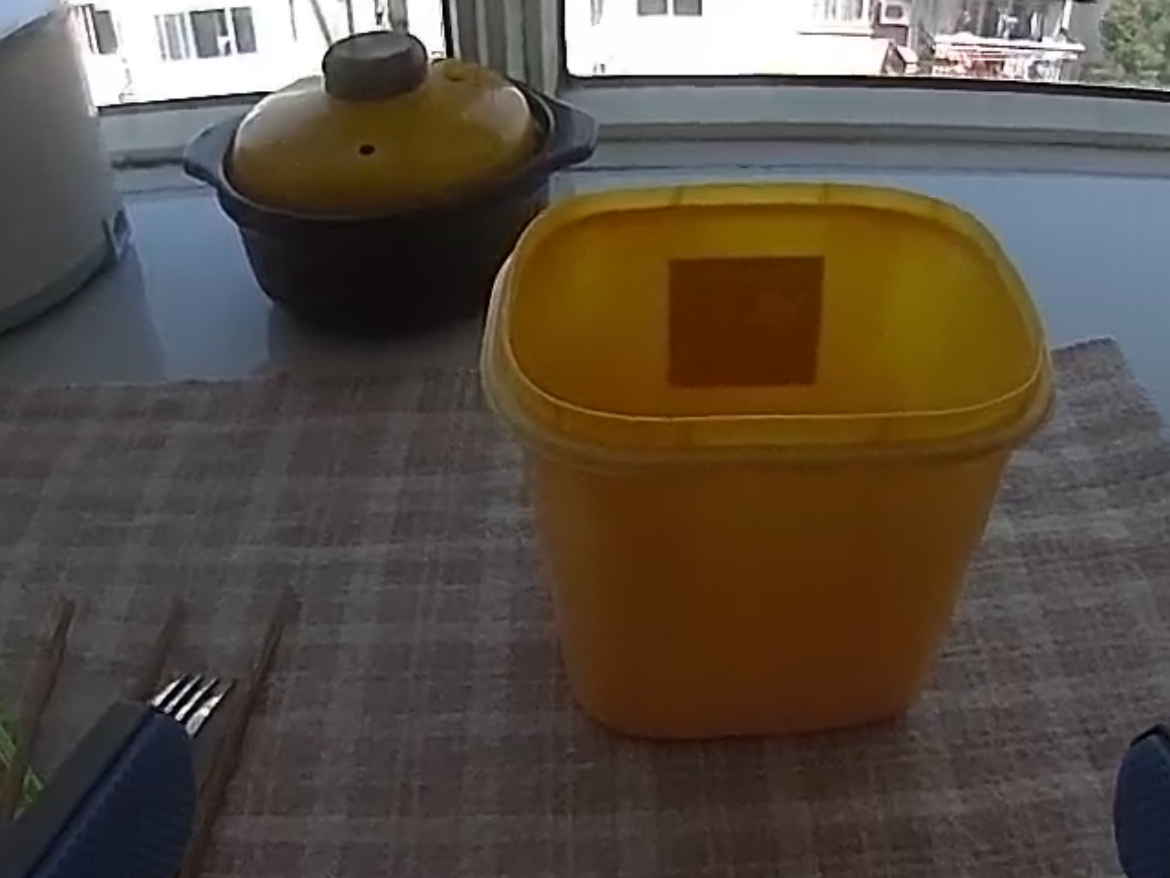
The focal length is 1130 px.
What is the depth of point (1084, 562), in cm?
40.8
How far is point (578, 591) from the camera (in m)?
0.309
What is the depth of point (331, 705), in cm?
35.9
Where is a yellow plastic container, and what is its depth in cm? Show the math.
Pixel: (743, 364)
Edges: (756, 186), (788, 730)
Apparent span = sqrt((788 - 756)**2 + (730 - 186)**2) = 545 px
Real span ~ 16.9 cm
Distance = focal length * real span / apparent span = 1130 * 16.9 / 545 = 35.0 cm
